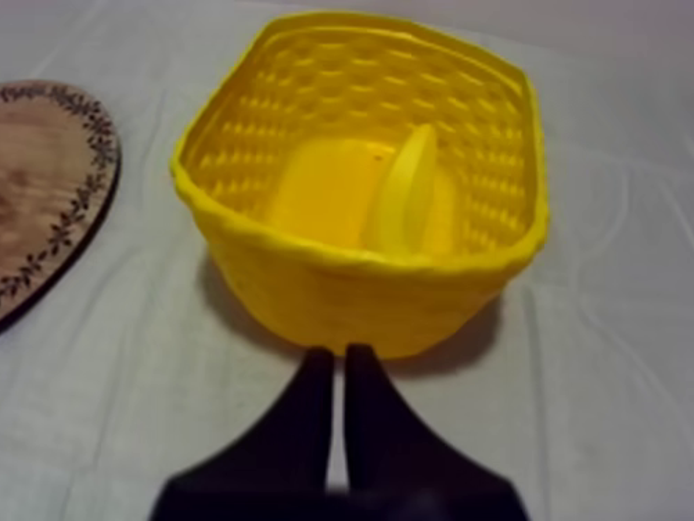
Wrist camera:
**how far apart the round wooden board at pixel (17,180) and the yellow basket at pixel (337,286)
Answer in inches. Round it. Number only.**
12

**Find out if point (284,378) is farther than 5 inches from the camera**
Yes

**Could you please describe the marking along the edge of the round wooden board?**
The board has a dark border of small leaves on a vine running along its edge.

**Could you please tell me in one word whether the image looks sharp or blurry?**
Blurry

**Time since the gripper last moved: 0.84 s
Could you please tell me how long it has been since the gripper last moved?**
0.84 s

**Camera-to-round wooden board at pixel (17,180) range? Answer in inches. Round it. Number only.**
14

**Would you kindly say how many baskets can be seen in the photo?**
One basket

